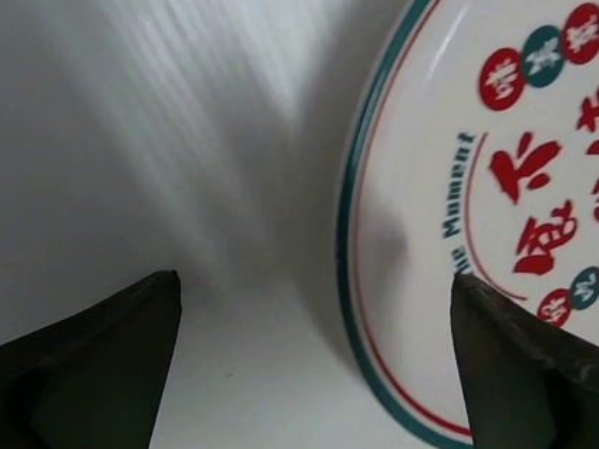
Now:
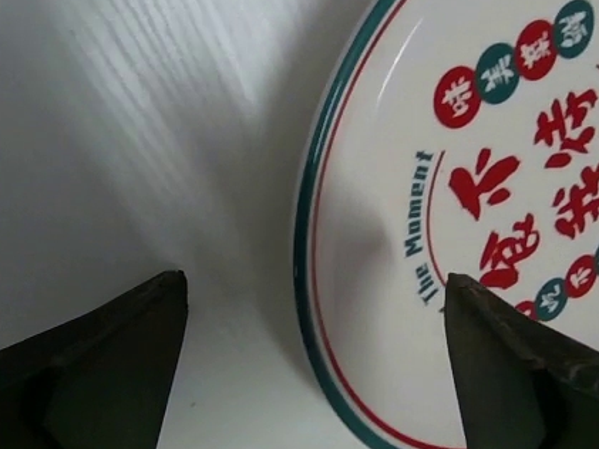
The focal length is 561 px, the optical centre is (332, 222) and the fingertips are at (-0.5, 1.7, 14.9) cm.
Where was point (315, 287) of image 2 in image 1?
[356, 268]
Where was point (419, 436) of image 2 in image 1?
[454, 421]
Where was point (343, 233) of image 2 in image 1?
[384, 214]
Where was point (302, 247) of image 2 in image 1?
[345, 226]
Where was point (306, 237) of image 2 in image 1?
[349, 216]
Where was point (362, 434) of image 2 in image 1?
[398, 416]
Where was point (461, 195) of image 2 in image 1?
[501, 178]
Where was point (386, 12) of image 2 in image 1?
out of view
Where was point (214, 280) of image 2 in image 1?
[243, 264]
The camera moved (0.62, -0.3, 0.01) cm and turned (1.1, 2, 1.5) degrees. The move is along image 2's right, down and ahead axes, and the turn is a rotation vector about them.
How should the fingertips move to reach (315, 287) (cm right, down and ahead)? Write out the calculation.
In image 1: (356, 268)
Lens distortion: small
Without the rotation = (356, 268) rotated by (-1.1, -2, -1.5) degrees = (338, 278)
Shift in x = 338 − 315 = 23 px
Pixels from centre = 338 − 332 = 6 px
Depth = (focal length × move right − pixels from centre × move ahead) / shift = (561 × 0.62 − 6 × 0.01) / 23 = (347.82 − 0.06) / 23 = 347.76 / 23 = 15.1 cm
Right of the camera = (x − centre x) × depth / focal length = (315 − 332) × 15.1 / 561 = -0.5 cm
Down from the camera = (y − centre y) × depth / focal length = (287 − 222) × 15.1 / 561 = 1.7 cm
From the fingertips = (right, down, depth) − fingertips = (-0.5, 1.7, 15.1) − (-0.5, 1.7, 14.9) = (0.0, 0.0, 0.2) cm
Between the fingers? yes
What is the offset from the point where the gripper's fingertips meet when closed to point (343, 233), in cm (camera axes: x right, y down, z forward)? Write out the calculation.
In image 1: (384, 214)
Lens distortion: small
Without the rotation = (384, 214) rotated by (-1.1, -2, -1.5) degrees = (364, 224)
Shift in x = 364 − 343 = 21 px
Pixels from centre = 364 − 332 = 32 px
Depth = (focal length × move right − pixels from centre × move ahead) / shift = (561 × 0.62 − 32 × 0.01) / 21 = (347.82 − 0.32) / 21 = 347.5 / 21 = 16.5 cm
Right of the camera = (x − centre x) × depth / focal length = (343 − 332) × 16.5 / 561 = 0.3 cm
Down from the camera = (y − centre y) × depth / focal length = (233 − 222) × 16.5 / 561 = 0.3 cm
From the fingertips = (right, down, depth) − fingertips = (0.3, 0.3, 16.5) − (-0.5, 1.7, 14.9) = (0.8, -1.4, 1.6) cm
Between the fingers? no
